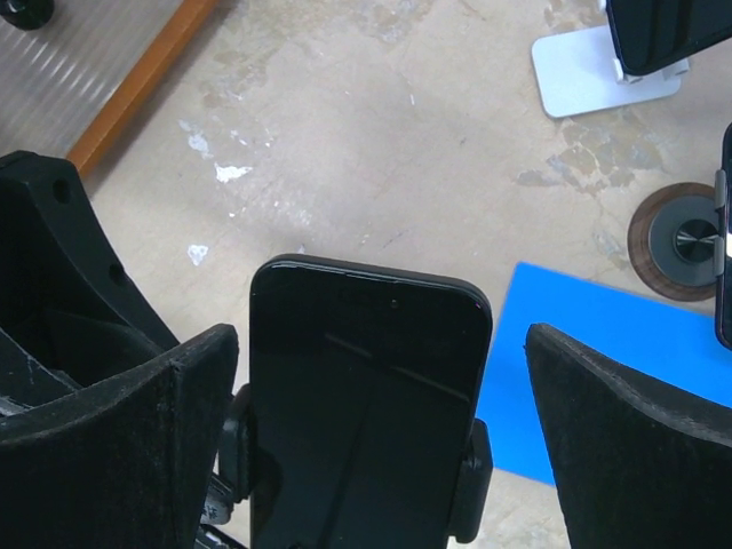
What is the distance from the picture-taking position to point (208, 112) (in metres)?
0.41

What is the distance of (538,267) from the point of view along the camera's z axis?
0.39m

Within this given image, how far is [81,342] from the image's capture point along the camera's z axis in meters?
0.17

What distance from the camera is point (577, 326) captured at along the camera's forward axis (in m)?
0.38

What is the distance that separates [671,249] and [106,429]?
0.41 meters

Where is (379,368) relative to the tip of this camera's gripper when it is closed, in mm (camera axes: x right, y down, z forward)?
(-1, 9, -10)

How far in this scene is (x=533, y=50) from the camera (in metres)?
0.39

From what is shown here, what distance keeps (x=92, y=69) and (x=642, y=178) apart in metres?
0.46

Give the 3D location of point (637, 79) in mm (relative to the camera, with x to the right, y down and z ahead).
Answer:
(188, -135, 336)

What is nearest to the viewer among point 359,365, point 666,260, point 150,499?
point 150,499

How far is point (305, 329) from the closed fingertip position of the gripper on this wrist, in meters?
0.02

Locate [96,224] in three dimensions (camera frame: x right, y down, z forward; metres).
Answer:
(-0.091, -0.017, 0.172)

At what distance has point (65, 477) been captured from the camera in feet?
0.23

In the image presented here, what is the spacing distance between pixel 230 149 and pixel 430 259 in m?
0.19

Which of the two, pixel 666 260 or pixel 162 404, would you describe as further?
pixel 666 260

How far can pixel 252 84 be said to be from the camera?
41.2 cm

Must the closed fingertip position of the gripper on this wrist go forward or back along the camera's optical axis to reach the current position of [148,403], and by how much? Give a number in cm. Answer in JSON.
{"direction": "back", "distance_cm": 5.4}

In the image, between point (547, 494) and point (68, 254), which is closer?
point (68, 254)

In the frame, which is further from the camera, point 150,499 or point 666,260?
point 666,260

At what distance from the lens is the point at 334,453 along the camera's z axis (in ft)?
0.50

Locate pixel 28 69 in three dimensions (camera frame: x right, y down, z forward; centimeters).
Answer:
(-27.8, -16.9, 41.9)

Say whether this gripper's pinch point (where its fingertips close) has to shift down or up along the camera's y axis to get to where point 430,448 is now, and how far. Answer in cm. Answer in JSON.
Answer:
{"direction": "down", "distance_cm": 3.4}

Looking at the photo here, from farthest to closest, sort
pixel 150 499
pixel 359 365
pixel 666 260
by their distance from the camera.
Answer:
pixel 666 260 > pixel 359 365 > pixel 150 499

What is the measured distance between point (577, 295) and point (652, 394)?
317mm

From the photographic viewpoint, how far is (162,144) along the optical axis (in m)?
0.41

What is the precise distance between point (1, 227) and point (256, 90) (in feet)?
0.97

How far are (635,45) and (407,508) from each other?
0.33m
